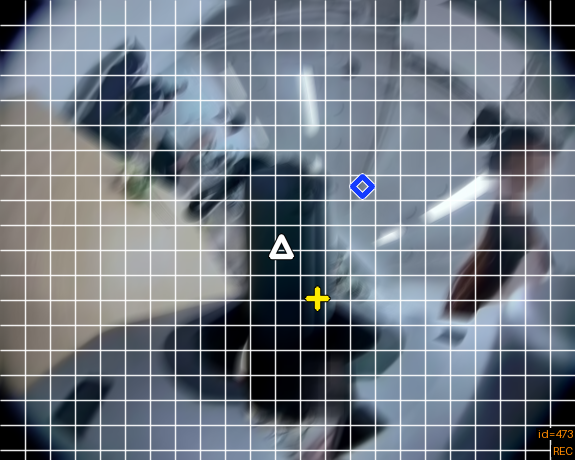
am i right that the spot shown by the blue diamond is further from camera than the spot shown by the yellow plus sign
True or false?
True
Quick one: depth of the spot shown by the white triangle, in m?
Its depth is about 0.08 metres.
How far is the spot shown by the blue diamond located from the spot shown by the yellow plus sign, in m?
Straight line: 4.04 metres.
